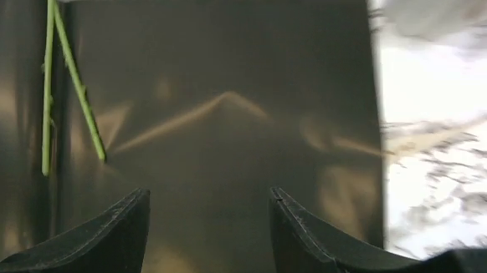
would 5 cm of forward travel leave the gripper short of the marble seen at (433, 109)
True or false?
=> True
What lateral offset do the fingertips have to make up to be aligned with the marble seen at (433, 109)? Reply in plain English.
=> I need to move sideways to line up with the marble seen at (433, 109), and the move is 17.8 cm to the right.
